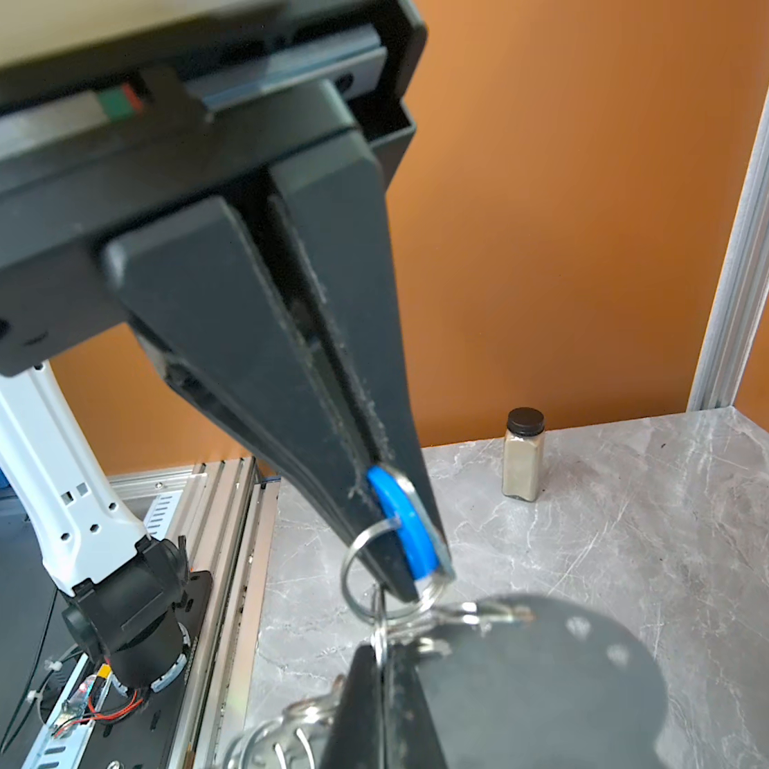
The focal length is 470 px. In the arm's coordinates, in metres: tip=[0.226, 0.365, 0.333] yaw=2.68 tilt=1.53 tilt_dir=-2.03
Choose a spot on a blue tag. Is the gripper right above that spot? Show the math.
Blue tag: pixel (401, 509)
Going straight down, the gripper lands: below the picture
Offset right in the picture: about 0.007 m
Offset up in the picture: about 0.008 m
Picture right, in the arm's axes = (cos(yaw), sin(yaw)) = (cos(2.68), sin(2.68)) = (-0.895, 0.445)
Picture up, in the arm's axes = (-sin(yaw), cos(yaw)) = (-0.445, -0.895)
Move = offset right * picture right + offset up * picture up = 0.007 * (-0.895, 0.445) + 0.008 * (-0.445, -0.895) = (-0.010, -0.004) m
Goal = tip + move = (0.226, 0.365) + (-0.010, -0.004) = (0.216, 0.361) m
Distance to move = sqrt((-0.010)^2 + (-0.004)^2) = 0.011 m
Lined up (within 0.02 m)? 0.011 < 0.02, so yes
